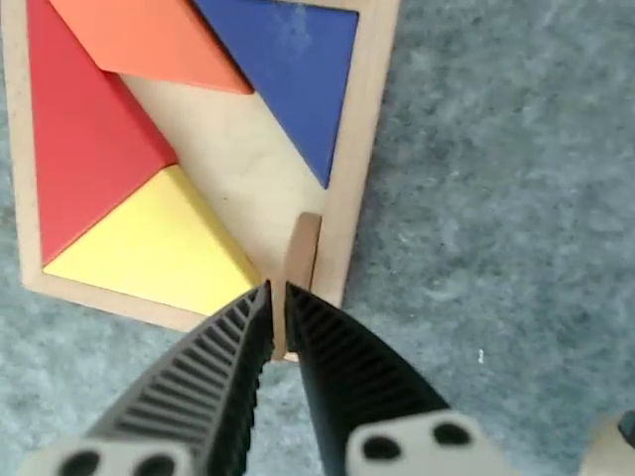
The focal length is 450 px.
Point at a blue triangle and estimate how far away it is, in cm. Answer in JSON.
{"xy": [293, 69], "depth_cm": 12.5}
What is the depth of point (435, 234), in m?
0.139
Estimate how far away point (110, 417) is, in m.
0.082
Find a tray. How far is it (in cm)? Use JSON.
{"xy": [372, 130], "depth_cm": 12.7}
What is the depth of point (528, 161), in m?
0.127
